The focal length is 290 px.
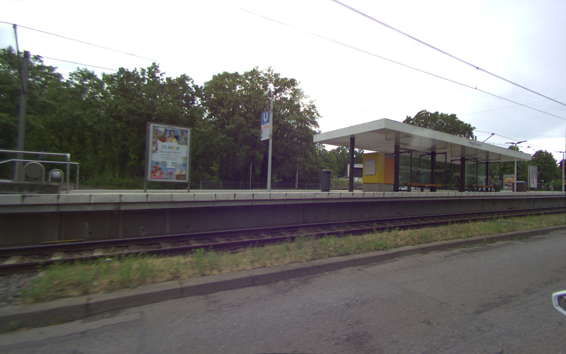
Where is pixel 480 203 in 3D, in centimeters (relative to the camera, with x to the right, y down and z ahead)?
(1201, 143, 1780)

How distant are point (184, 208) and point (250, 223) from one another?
2.23 m

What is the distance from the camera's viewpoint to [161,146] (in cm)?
992

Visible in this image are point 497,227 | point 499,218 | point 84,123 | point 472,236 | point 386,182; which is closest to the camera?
point 472,236

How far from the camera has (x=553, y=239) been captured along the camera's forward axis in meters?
8.04

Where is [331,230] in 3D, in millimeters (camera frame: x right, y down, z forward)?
(1473, 1559, 9204)

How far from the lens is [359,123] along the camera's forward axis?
534 inches

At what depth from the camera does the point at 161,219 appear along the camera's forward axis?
27.1 ft

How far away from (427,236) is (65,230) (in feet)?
28.9

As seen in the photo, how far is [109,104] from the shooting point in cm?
3381

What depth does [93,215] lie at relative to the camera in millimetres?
7399

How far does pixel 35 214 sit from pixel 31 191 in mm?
689

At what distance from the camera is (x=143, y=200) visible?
7.38 metres

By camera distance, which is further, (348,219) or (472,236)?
(348,219)

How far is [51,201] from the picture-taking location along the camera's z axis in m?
6.40

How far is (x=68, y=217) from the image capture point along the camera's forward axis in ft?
23.4

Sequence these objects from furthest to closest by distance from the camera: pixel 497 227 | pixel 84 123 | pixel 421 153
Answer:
1. pixel 84 123
2. pixel 421 153
3. pixel 497 227

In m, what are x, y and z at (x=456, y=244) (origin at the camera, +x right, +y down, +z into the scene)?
(4.09, 1.49, 6.93)

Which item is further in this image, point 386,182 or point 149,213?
point 386,182

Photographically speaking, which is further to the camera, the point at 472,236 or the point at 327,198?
the point at 327,198

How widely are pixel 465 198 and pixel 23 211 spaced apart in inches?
762

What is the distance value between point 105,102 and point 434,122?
51.9 metres

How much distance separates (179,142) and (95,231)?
3.95 meters
